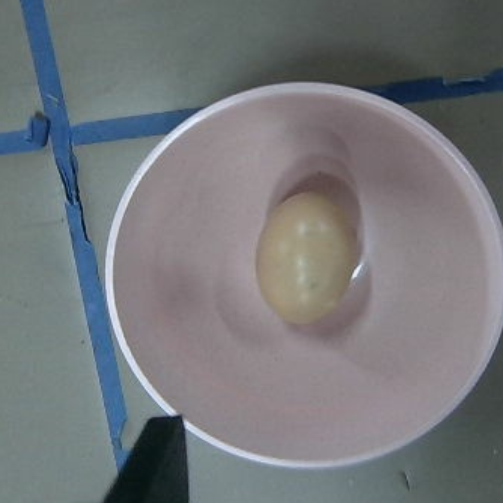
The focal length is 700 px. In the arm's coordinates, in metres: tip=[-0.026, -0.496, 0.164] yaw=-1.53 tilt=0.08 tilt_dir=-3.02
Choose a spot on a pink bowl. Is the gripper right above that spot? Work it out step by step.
Pink bowl: pixel (338, 390)
Going straight down, the gripper lands at: (361, 244)
Error right in the image ≈ -0.011 m
Error up in the image ≈ -0.059 m
Image right, in the arm's axes = (cos(yaw), sin(yaw)) = (cos(-1.53), sin(-1.53)) = (0.041, -0.999)
Image up, in the arm's axes = (-sin(yaw), cos(yaw)) = (0.999, 0.041)
Move = error right × image right + error up × image up = -0.011 × (0.041, -0.999) + (-0.059) × (0.999, 0.041) = (-0.059, 0.009) m
Goal = tip + move = (-0.026, -0.496) + (-0.059, 0.009) = (-0.085, -0.487) m
Length of the move = √((-0.059)² + 0.009²) = 0.060 m
Lined up (within 0.02 m)? 0.060 ≥ 0.02, so no
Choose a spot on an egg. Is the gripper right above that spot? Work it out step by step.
Egg: pixel (307, 252)
Going straight down, the gripper lands at: (361, 244)
Error right in the image ≈ -0.023 m
Error up in the image ≈ 0.004 m
Image right, in the arm's axes = (cos(yaw), sin(yaw)) = (cos(-1.53), sin(-1.53)) = (0.041, -0.999)
Image up, in the arm's axes = (-sin(yaw), cos(yaw)) = (0.999, 0.041)
Move = error right × image right + error up × image up = -0.023 × (0.041, -0.999) + 0.004 × (0.999, 0.041) = (0.003, 0.023) m
Goal = tip + move = (-0.026, -0.496) + (0.003, 0.023) = (-0.023, -0.473) m
Length of the move = √(0.003² + 0.023²) = 0.023 m
Lined up (within 0.02 m)? 0.023 ≥ 0.02, so no
